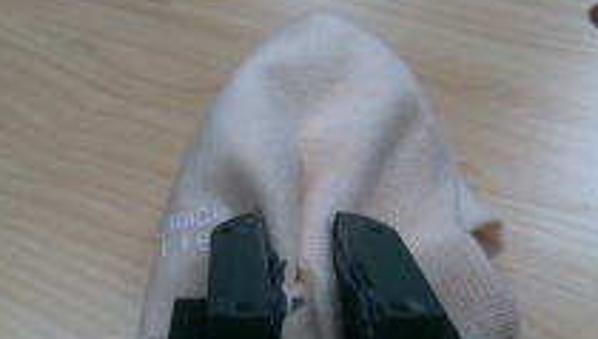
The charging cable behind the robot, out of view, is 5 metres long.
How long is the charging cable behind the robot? 5 metres
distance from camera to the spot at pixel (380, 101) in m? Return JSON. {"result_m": 0.142}
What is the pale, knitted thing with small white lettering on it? It looks like a sock
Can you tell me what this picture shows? A robot gripper's two dark fingers are at a pale beige knitted fabric item with white lettering, lying on a light wood-grain surface.
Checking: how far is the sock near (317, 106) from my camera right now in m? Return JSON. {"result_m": 0.145}
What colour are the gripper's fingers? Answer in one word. Black
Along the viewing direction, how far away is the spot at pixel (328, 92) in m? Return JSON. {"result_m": 0.147}
